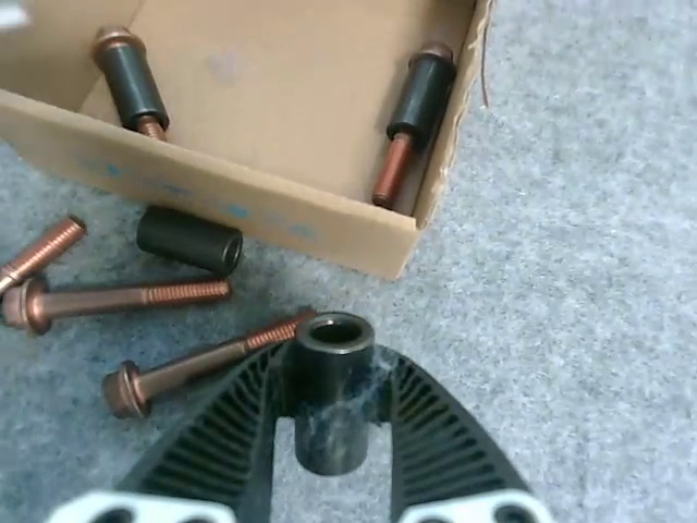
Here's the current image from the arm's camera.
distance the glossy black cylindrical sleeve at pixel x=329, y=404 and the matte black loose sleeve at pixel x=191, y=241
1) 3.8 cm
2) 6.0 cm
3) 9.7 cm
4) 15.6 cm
3
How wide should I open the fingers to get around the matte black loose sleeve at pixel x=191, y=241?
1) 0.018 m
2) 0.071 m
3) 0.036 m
1
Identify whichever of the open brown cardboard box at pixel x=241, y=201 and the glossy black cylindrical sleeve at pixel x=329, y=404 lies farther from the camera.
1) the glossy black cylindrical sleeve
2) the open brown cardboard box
2
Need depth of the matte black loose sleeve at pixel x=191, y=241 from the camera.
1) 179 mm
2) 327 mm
1
